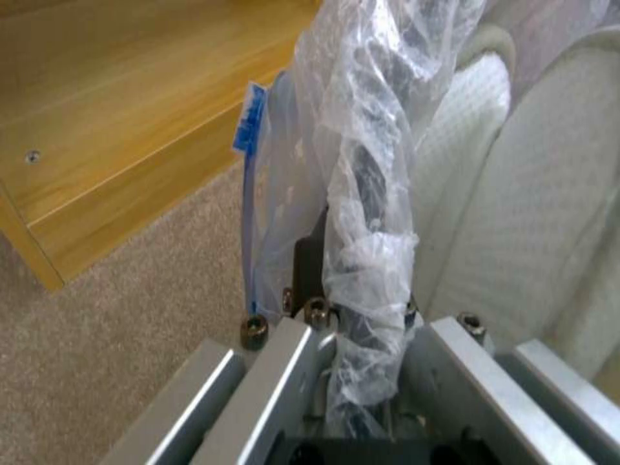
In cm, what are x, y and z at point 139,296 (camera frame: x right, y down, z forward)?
(-21.4, 5.9, 39.5)

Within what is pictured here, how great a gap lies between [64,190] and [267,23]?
383 mm

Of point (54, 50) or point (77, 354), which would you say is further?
point (54, 50)

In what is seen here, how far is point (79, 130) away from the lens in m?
0.375

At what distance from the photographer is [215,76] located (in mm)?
467

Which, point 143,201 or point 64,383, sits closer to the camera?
point 64,383

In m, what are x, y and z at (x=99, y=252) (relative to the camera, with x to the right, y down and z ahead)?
(-0.267, 0.017, 0.397)

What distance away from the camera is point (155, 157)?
388mm

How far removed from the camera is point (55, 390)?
0.334 m

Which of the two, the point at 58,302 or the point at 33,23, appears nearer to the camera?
the point at 58,302

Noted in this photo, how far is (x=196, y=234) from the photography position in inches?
17.65

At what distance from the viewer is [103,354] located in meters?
0.359

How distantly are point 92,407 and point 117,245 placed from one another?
0.153m

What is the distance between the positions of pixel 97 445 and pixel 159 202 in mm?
226

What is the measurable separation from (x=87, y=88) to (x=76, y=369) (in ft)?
0.872

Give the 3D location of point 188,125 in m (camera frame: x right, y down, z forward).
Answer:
(-0.158, -0.108, 0.413)

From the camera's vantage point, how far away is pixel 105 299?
38.6 cm

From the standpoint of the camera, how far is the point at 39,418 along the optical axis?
32.1cm

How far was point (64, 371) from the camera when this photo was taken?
0.344 meters

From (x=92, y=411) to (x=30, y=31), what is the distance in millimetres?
398

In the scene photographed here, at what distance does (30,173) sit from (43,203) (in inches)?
1.47
